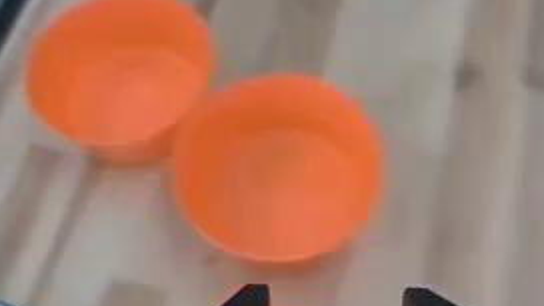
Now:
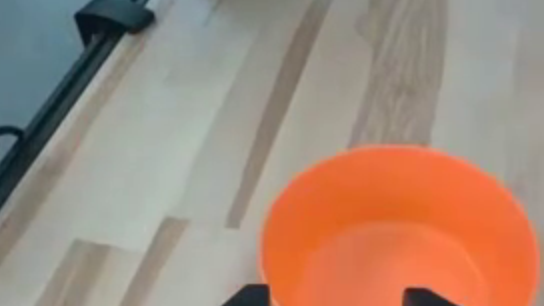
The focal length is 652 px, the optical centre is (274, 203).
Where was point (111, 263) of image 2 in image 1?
[61, 165]
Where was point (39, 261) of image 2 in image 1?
[1, 163]
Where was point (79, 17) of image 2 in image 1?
out of view
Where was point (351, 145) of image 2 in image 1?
[261, 58]
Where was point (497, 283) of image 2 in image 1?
[360, 186]
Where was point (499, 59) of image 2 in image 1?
out of view
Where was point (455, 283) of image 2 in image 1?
[331, 183]
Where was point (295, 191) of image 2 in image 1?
[204, 113]
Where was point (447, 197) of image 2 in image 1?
[328, 116]
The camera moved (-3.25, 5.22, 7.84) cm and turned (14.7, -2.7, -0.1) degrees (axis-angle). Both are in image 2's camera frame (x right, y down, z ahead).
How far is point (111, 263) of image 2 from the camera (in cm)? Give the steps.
Match in image 1: (61, 165)
Lens distortion: small
Without the rotation = (61, 165) rotated by (-14.7, 2.7, 0.1) degrees = (91, 333)
Shift in y = 333 - 263 = 70 px
Pixels from centre = 333 - 203 = 130 px
Depth = (focal length · move down - pixels from centre · move ahead) / shift = (652 · 5.22 - 130 · 7.84) / 70 = (3403.44 - 1019.2) / 70 = 2384.24 / 70 = 34.1 cm
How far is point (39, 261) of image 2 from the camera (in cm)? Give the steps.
Match in image 1: (1, 163)
Lens distortion: small
Without the rotation = (1, 163) rotated by (-14.7, 2.7, 0.1) degrees = (32, 331)
Shift in y = 331 - 261 = 70 px
Pixels from centre = 331 - 203 = 128 px
Depth = (focal length · move down - pixels from centre · move ahead) / shift = (652 · 5.22 - 128 · 7.84) / 70 = (3403.44 - 1003.52) / 70 = 2399.92 / 70 = 34.3 cm
